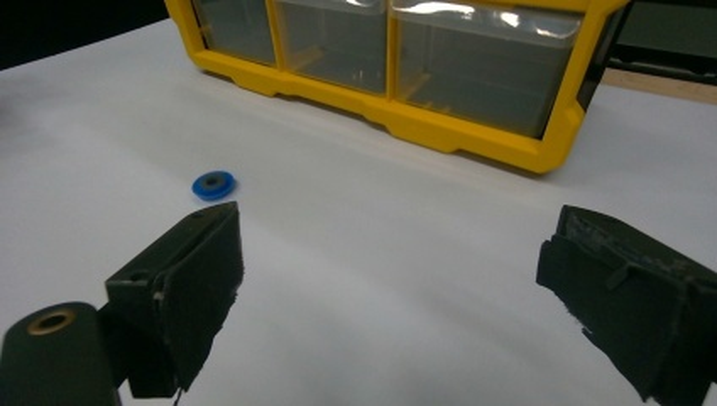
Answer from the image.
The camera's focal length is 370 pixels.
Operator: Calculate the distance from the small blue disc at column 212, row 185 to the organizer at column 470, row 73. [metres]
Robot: 0.199 metres
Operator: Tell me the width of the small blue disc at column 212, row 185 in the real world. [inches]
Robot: 1.1 inches
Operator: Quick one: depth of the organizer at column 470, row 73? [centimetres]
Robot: 25.2 centimetres
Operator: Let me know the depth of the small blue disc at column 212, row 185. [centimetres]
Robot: 26.6 centimetres
